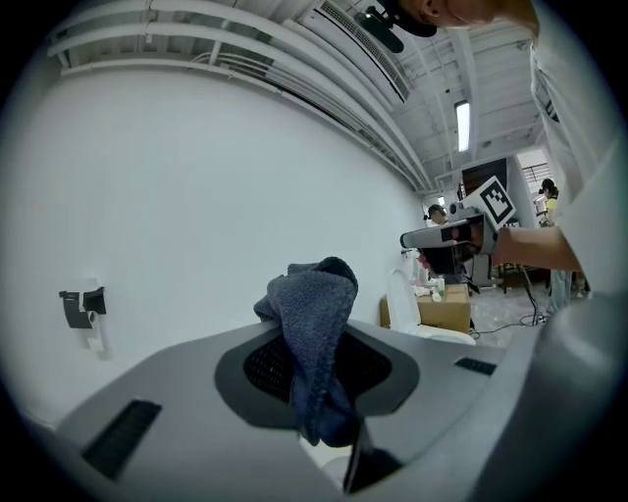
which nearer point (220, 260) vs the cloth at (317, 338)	the cloth at (317, 338)
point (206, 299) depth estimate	20.4 inches
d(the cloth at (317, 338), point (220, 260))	25.5 inches
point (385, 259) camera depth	60.4 inches
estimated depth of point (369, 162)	67.9 inches
